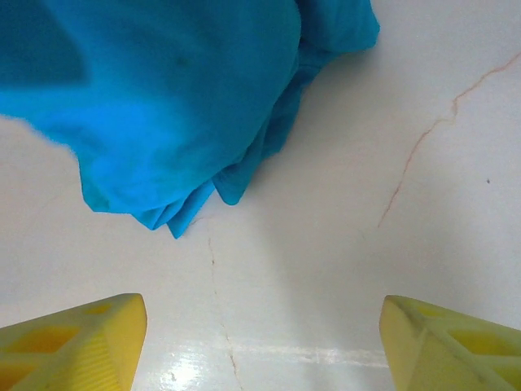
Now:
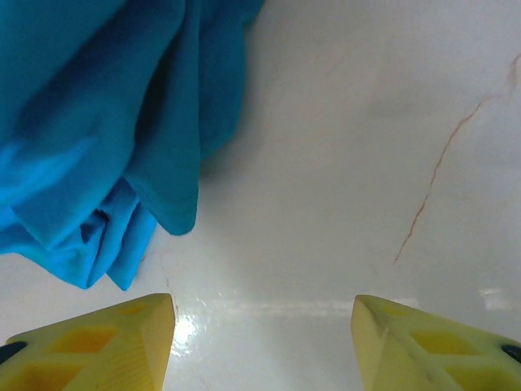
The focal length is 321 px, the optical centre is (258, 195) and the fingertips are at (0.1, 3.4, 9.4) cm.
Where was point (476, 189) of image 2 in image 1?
[434, 179]
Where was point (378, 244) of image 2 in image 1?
[365, 215]
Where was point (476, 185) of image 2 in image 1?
[434, 176]
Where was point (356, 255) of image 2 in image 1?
[350, 223]
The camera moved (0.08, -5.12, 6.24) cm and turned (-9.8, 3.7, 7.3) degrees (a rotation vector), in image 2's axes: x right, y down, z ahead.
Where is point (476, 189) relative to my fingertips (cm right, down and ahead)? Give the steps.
Same point in image 1: (434, 179)
Lens distortion: small
With the camera's turn undone = (434, 179) rotated by (9.8, -3.7, -7.3) degrees = (406, 103)
Shift in y = 103 - 189 = -86 px
Pixels from centre = 103 - 195 = -92 px
Depth = (focal length * move down - pixels from centre * move ahead) / shift = (321 * (-5.12) - (-92) * 6.24) / (-86) = (-1643.52 - (-574.08)) / (-86) = -1069.44 / (-86) = 12.4 cm
Right of the camera = (x - centre x) * depth / focal length = (476 - 258) * 12.4 / 321 = 8.4 cm
Down from the camera = (y - centre y) * depth / focal length = (189 - 195) * 12.4 / 321 = -0.2 cm
From the fingertips = (right, down, depth) - fingertips = (8.4, -0.2, 12.4) - (0.1, 3.4, 9.4) = (8.3, -3.6, 3.0) cm
Between the fingers? no
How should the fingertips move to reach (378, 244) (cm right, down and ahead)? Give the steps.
Same point in image 1: (365, 215)
Lens distortion: small
With the camera's turn undone = (365, 215) rotated by (9.8, -3.7, -7.3) degrees = (341, 148)
Shift in y = 148 - 244 = -96 px
Pixels from centre = 148 - 195 = -47 px
Depth = (focal length * move down - pixels from centre * move ahead) / shift = (321 * (-5.12) - (-47) * 6.24) / (-96) = (-1643.52 - (-293.28)) / (-96) = -1350.24 / (-96) = 14.1 cm
Right of the camera = (x - centre x) * depth / focal length = (378 - 258) * 14.1 / 321 = 5.3 cm
Down from the camera = (y - centre y) * depth / focal length = (244 - 195) * 14.1 / 321 = 2.2 cm
From the fingertips = (right, down, depth) - fingertips = (5.3, 2.2, 14.1) - (0.1, 3.4, 9.4) = (5.2, -1.2, 4.7) cm
Between the fingers? no
